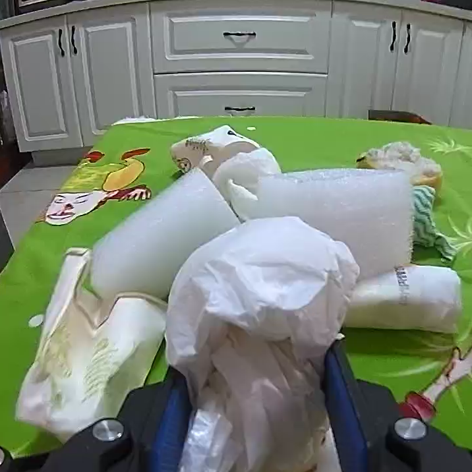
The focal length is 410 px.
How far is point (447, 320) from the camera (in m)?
0.191
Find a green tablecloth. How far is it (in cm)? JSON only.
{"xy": [459, 177], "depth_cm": 36.6}
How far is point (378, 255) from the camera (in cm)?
20.3
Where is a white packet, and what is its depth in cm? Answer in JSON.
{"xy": [407, 298], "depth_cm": 19.2}
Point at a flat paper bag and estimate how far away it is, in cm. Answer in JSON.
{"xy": [89, 354], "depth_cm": 16.1}
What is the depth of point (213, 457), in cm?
9.5
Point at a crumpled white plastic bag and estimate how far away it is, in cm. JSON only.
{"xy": [262, 301], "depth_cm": 10.1}
